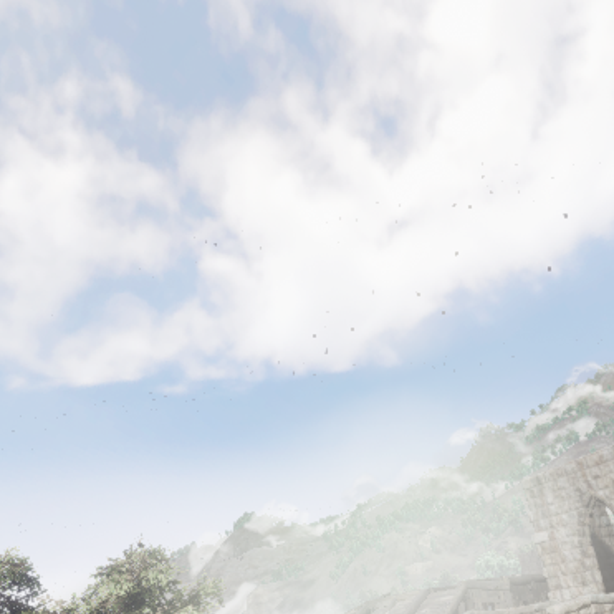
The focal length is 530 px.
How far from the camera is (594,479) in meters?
16.3

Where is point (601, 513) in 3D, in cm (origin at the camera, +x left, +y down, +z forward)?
(-1241, 882, 1951)

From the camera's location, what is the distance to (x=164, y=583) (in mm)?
14556

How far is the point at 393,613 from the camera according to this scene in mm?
24518

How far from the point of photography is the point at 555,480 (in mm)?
17789

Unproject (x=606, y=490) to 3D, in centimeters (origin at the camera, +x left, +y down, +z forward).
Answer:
(-1016, 631, 1577)

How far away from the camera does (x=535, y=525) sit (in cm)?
1816

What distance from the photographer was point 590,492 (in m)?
16.3

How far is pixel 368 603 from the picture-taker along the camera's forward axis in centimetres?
2760

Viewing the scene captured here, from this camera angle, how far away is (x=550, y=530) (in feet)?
57.3

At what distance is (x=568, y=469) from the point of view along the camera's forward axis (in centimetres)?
1736
